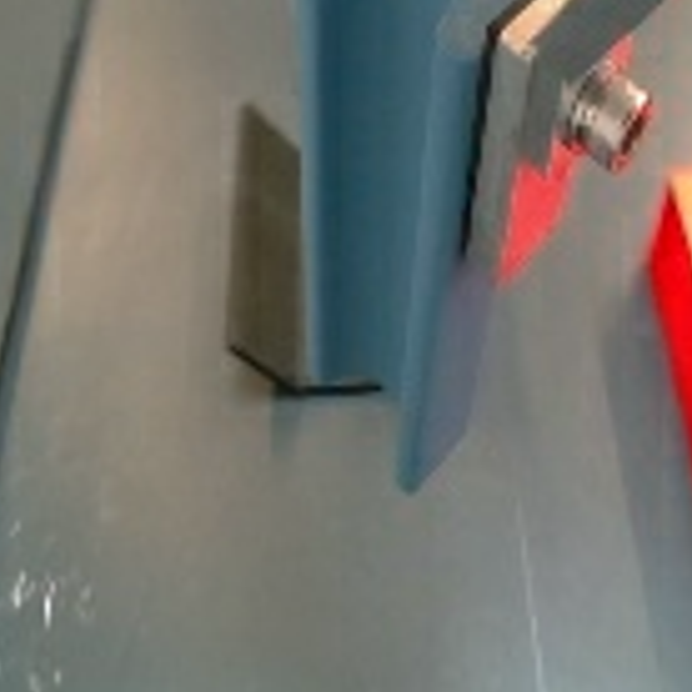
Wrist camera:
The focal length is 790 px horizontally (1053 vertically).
**Question:** Camera distance of point (97, 448)? (Unit: m)
**Answer:** 0.377

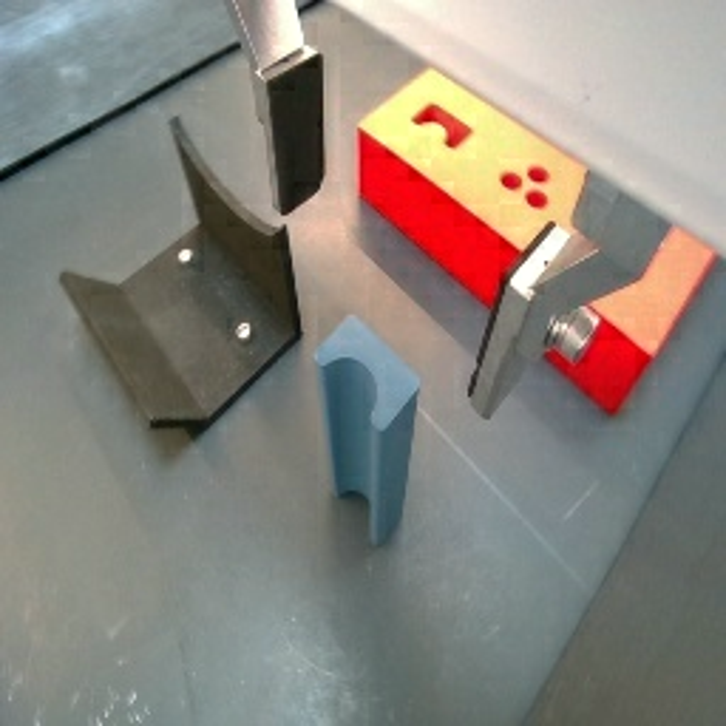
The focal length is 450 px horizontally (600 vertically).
**Question:** Camera distance of point (358, 239)? (Unit: m)
**Answer:** 0.349

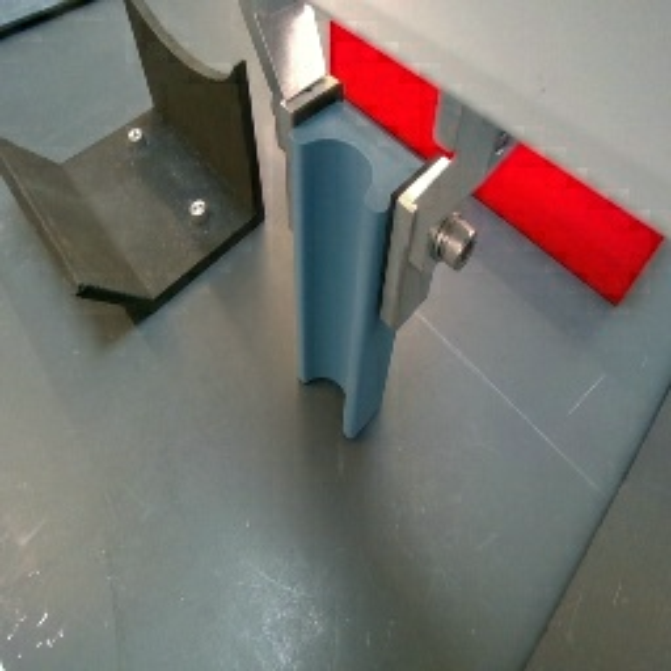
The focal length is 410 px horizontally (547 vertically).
**Question:** Camera distance of point (622, 559)? (Unit: m)
**Answer:** 0.150

